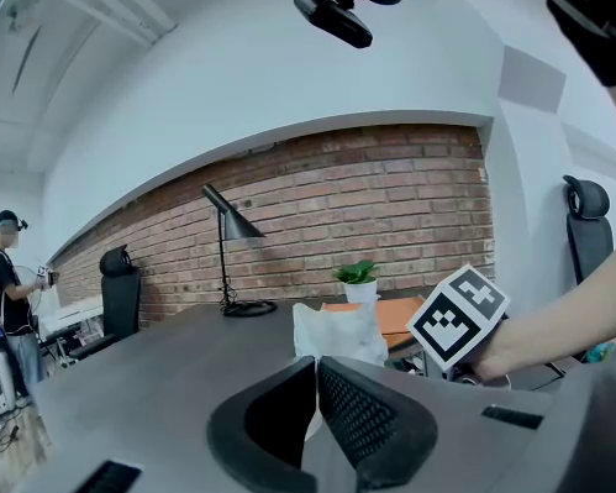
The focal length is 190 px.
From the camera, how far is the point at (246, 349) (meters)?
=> Approximately 0.43 meters
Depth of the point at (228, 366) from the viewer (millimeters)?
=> Approximately 355 millimeters
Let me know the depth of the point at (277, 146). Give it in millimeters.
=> Approximately 797 millimeters
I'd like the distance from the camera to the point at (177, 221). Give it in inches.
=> Approximately 37 inches
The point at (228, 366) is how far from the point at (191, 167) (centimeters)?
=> Approximately 89 centimeters
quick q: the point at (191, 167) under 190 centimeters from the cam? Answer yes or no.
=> Yes
